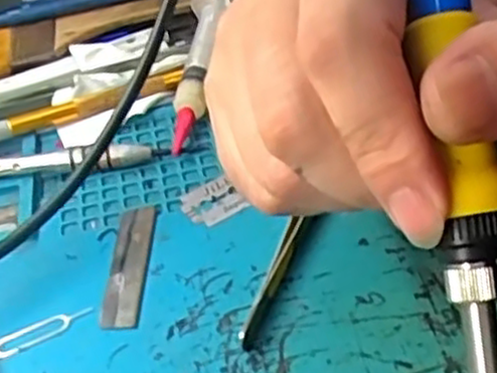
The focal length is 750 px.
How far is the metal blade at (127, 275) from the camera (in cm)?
26.2
